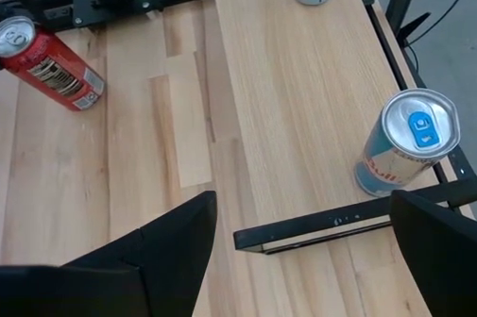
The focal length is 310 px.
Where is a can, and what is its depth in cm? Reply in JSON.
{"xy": [29, 51], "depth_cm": 33.0}
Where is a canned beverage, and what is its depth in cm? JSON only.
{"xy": [416, 133], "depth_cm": 20.3}
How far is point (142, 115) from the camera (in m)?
0.430
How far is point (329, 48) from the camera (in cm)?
39.1
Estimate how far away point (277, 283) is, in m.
0.344
